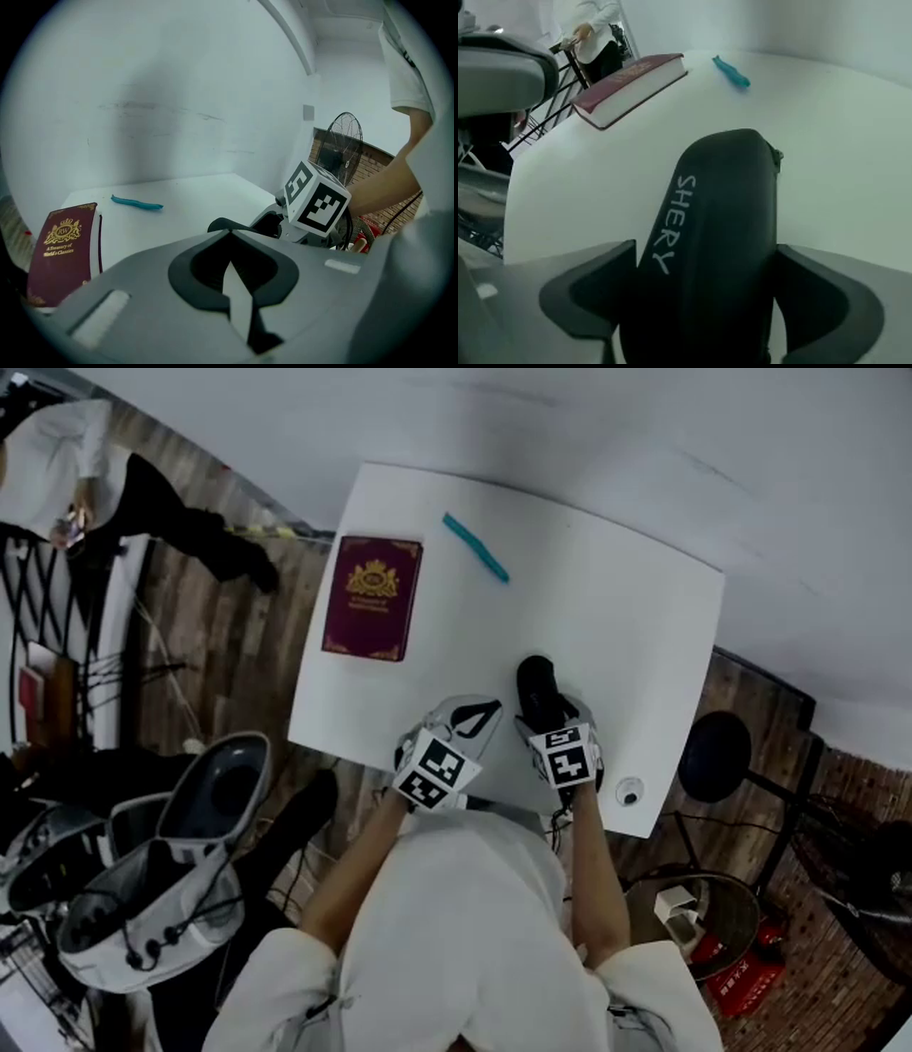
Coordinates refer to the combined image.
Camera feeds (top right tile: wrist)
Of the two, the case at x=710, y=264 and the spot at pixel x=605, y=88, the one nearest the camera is the case at x=710, y=264.
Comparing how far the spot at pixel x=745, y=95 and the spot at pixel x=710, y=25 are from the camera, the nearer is the spot at pixel x=745, y=95.
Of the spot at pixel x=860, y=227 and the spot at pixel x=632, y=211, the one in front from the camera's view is the spot at pixel x=860, y=227.
